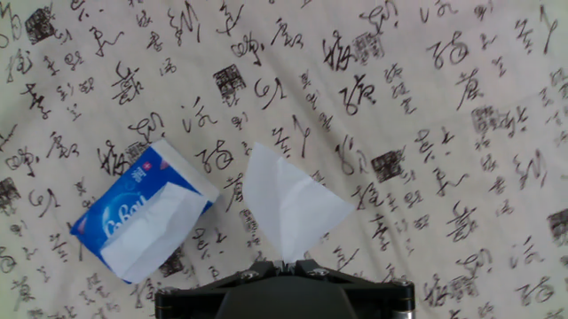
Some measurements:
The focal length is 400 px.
**Question:** Depth of point (36, 71) from the viewer (cm)? No need to be exact.
**Answer:** 44

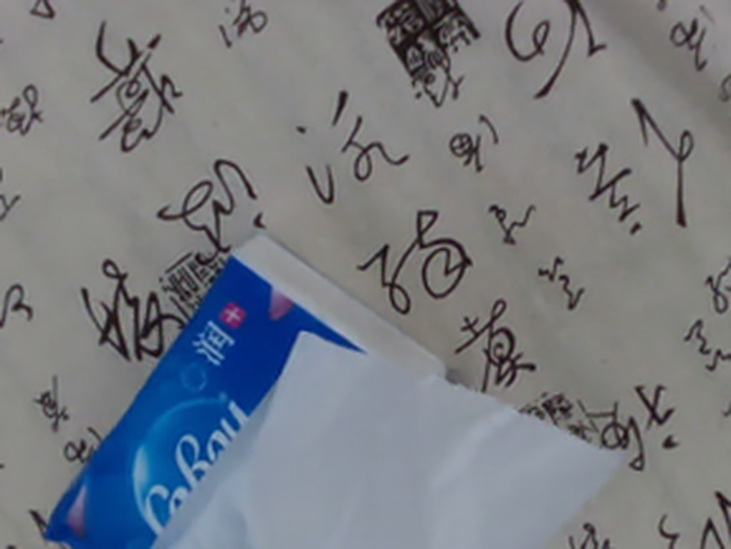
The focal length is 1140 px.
**Question:** Depth of point (256, 115) from the viewer (cm)? No need to be exact.
**Answer:** 45

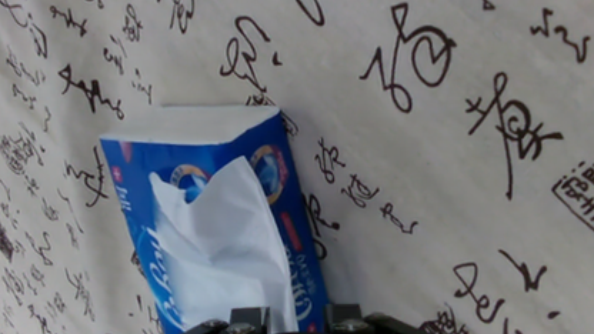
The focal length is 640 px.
**Question:** Depth of point (9, 197) from the viewer (cm)? No need to be exact.
**Answer:** 53

